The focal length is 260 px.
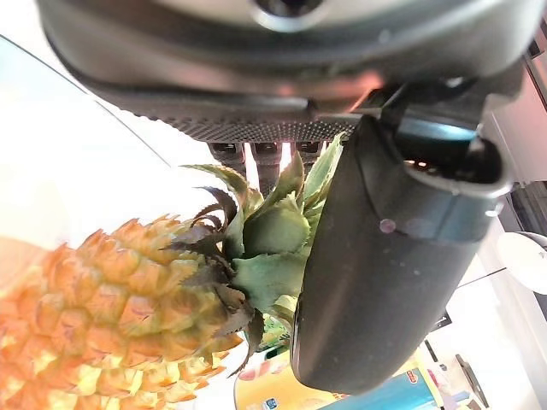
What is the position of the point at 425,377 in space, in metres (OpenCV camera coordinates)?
(0.161, 0.185, 0.294)

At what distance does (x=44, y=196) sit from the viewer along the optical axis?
0.705 feet

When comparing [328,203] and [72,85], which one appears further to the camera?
[72,85]

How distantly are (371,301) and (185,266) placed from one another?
6.8 centimetres

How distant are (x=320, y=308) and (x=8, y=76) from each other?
0.35 metres

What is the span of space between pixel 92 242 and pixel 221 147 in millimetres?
71

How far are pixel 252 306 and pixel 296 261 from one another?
0.080ft

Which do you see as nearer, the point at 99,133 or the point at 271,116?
the point at 271,116

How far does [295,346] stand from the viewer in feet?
0.30

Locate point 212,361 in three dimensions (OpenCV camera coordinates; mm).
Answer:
(-27, 53, 95)

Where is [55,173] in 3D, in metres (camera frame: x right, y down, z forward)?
(-0.212, -0.040, 0.237)

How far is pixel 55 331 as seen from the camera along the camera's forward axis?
0.09 metres

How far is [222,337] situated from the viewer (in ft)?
0.31

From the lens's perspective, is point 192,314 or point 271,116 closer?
point 271,116

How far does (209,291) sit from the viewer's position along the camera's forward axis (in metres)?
0.09

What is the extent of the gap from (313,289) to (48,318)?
3.82 inches

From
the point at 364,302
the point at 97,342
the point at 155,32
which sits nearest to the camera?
the point at 155,32

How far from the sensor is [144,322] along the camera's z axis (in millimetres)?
89

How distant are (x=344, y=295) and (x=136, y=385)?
0.281ft

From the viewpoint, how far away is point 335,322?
2.80 inches

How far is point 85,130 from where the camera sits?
0.993 feet

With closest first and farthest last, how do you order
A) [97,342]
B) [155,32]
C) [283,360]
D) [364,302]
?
1. [155,32]
2. [364,302]
3. [97,342]
4. [283,360]

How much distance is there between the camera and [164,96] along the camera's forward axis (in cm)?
5.5
